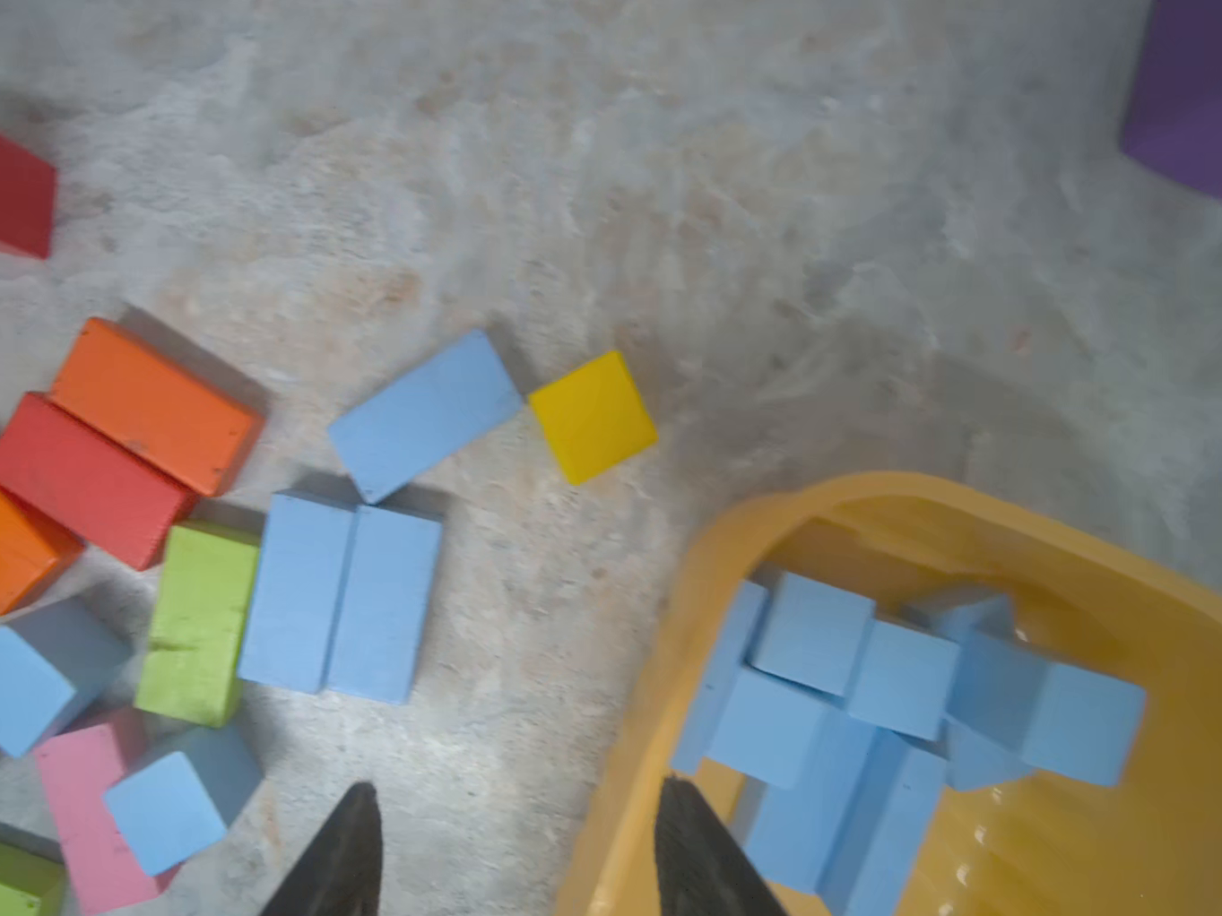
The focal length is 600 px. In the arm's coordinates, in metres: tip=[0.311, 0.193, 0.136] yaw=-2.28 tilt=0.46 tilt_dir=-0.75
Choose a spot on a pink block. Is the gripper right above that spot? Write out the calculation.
Pink block: pixel (87, 758)
Spot straight below the gripper: (517, 605)
Error right in the image ≈ -0.145 m
Error up in the image ≈ -0.047 m
Image right, in the arm's axes = (cos(yaw), sin(yaw)) = (cos(-2.28), sin(-2.28)) = (-0.651, -0.759)
Image up, in the arm's axes = (-sin(yaw), cos(yaw)) = (0.759, -0.651)
Move = error right · image right + error up · image up = -0.145 · (-0.651, -0.759) + (-0.047) · (0.759, -0.651) = (0.059, 0.141) m
Goal = tip + move = (0.311, 0.193) + (0.059, 0.141) = (0.370, 0.334) m
Distance to move = √(0.059² + 0.141²) = 0.153 m
Lined up (within 0.02 m)? 0.153 ≥ 0.02, so no
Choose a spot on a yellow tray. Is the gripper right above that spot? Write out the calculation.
Yellow tray: pixel (1061, 874)
Spot straight below the gripper: (517, 605)
Error right in the image ≈ 0.179 m
Error up in the image ≈ -0.075 m
Image right, in the arm's axes = (cos(yaw), sin(yaw)) = (cos(-2.28), sin(-2.28)) = (-0.651, -0.759)
Image up, in the arm's axes = (-sin(yaw), cos(yaw)) = (0.759, -0.651)
Move = error right · image right + error up · image up = 0.179 · (-0.651, -0.759) + (-0.075) · (0.759, -0.651) = (-0.173, -0.087) m
Goal = tip + move = (0.311, 0.193) + (-0.173, -0.087) = (0.138, 0.106) m
Distance to move = √((-0.173)² + (-0.087)²) = 0.194 m
Lined up (within 0.02 m)? 0.194 ≥ 0.02, so no
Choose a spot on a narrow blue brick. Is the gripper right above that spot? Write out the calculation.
Narrow blue brick: pixel (451, 400)
Spot straight below the gripper: (517, 605)
Error right in the image ≈ -0.023 m
Error up in the image ≈ 0.067 m
Image right, in the arm's axes = (cos(yaw), sin(yaw)) = (cos(-2.28), sin(-2.28)) = (-0.651, -0.759)
Image up, in the arm's axes = (-sin(yaw), cos(yaw)) = (0.759, -0.651)
Move = error right · image right + error up · image up = -0.023 · (-0.651, -0.759) + 0.067 · (0.759, -0.651) = (0.066, -0.026) m
Goal = tip + move = (0.311, 0.193) + (0.066, -0.026) = (0.377, 0.167) m
Distance to move = √(0.066² + (-0.026)²) = 0.071 m
Lined up (within 0.02 m)? 0.071 ≥ 0.02, so no
